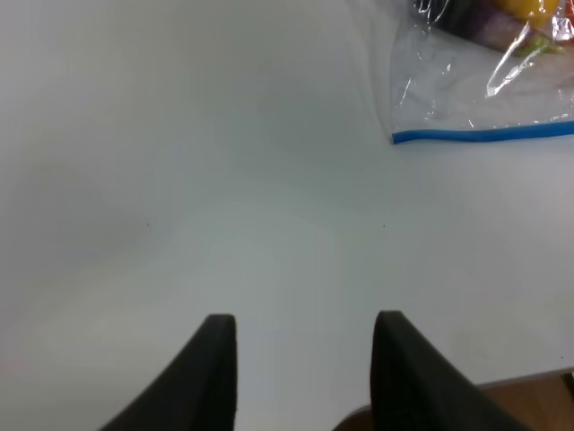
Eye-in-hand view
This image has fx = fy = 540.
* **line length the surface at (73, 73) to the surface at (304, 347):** 33.1 cm
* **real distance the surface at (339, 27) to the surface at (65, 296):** 38.5 cm
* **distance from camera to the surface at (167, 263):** 40.0 cm
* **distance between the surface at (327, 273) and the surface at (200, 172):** 13.7 cm
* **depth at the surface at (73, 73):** 50.4 cm
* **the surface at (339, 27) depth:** 57.9 cm
